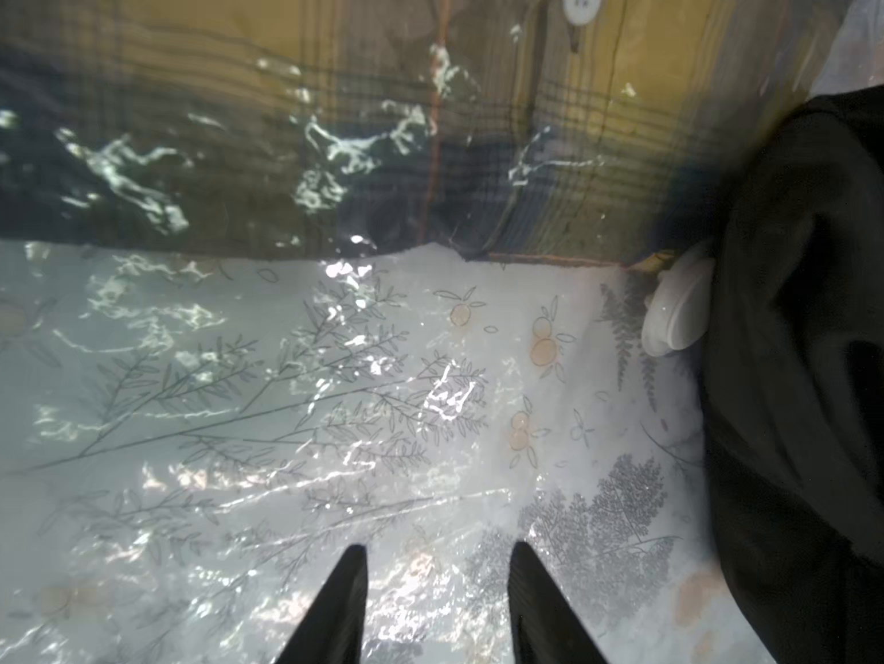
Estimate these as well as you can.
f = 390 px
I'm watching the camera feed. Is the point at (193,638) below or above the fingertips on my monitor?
below
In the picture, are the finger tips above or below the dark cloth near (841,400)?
below
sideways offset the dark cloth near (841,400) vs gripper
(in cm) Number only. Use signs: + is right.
+13.6
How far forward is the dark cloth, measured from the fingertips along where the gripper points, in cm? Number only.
4.4
